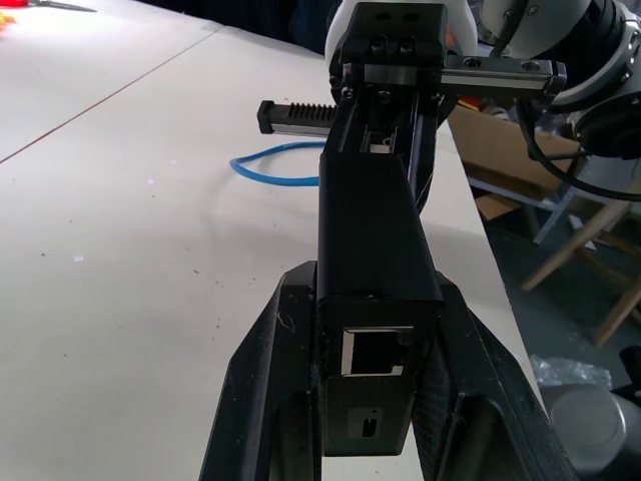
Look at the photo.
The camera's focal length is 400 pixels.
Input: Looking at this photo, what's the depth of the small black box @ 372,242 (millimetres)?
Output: 74
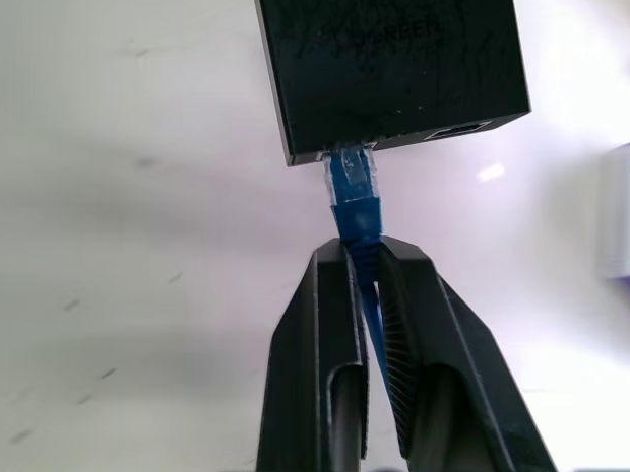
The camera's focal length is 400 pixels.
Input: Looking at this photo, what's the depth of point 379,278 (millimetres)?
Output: 90
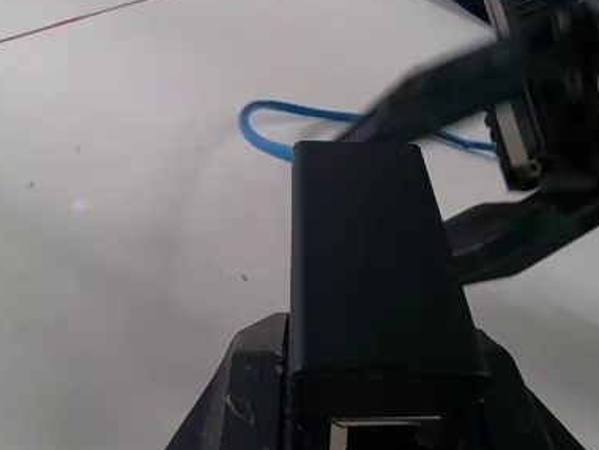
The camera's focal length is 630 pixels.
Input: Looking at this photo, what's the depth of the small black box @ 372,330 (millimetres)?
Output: 66
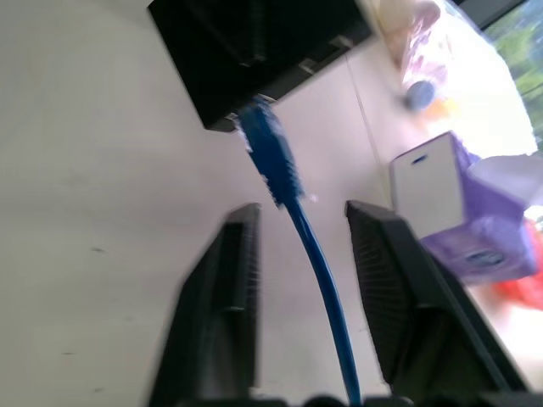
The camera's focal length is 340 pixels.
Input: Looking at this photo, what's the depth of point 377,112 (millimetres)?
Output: 337
